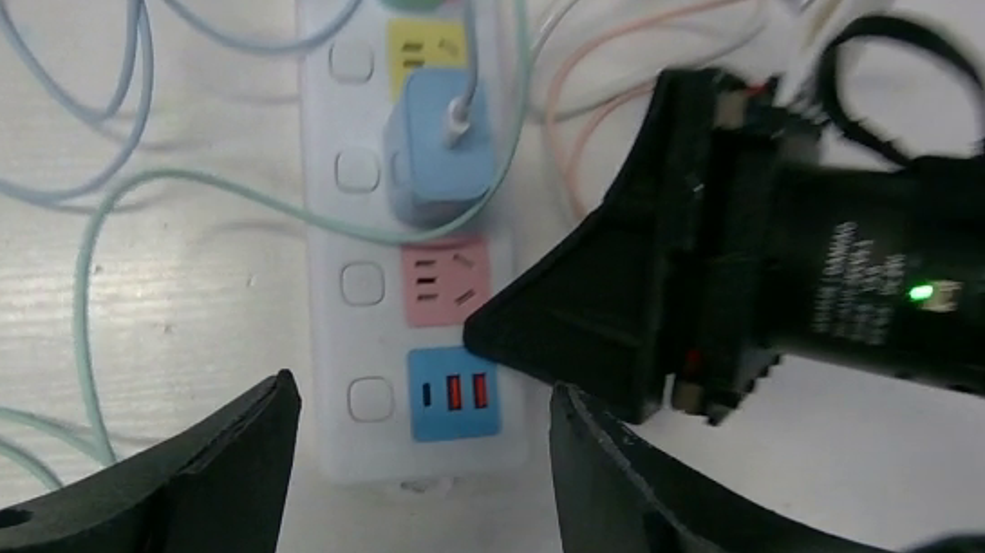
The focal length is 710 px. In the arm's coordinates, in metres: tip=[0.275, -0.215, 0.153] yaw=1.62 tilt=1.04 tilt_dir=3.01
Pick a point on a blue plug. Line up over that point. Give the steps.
Blue plug: at (440, 181)
Going straight down, the gripper lands at: (350, 398)
Gap right in the picture ~ 0.019 m
Gap up in the picture ~ 0.067 m
Picture right, in the arm's axes = (cos(yaw), sin(yaw)) = (cos(1.62), sin(1.62)) = (-0.049, 0.999)
Picture up, in the arm's axes = (-sin(yaw), cos(yaw)) = (-0.999, -0.049)
Move = gap right * picture right + gap up * picture up = 0.019 * (-0.049, 0.999) + 0.067 * (-0.999, -0.049) = (-0.068, 0.016) m
New position = tip + move = (0.275, -0.215) + (-0.068, 0.016) = (0.207, -0.199) m
Length of the move = sqrt((-0.068)**2 + 0.016**2) = 0.070 m
Lined up to begin with (within 0.02 m)? 0.070 >= 0.02, so no
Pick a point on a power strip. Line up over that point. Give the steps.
Power strip: at (411, 407)
Going straight down, the gripper lands at: (350, 398)
Gap right in the picture ~ 0.022 m
Gap up in the picture ~ -0.002 m
Picture right, in the arm's axes = (cos(yaw), sin(yaw)) = (cos(1.62), sin(1.62)) = (-0.049, 0.999)
Picture up, in the arm's axes = (-sin(yaw), cos(yaw)) = (-0.999, -0.049)
Move = gap right * picture right + gap up * picture up = 0.022 * (-0.049, 0.999) + (-0.002) * (-0.999, -0.049) = (0.001, 0.022) m
New position = tip + move = (0.275, -0.215) + (0.001, 0.022) = (0.276, -0.193) m
Length of the move = sqrt(0.001**2 + 0.022**2) = 0.022 m
Lined up to begin with (within 0.02 m)? 0.022 >= 0.02, so no
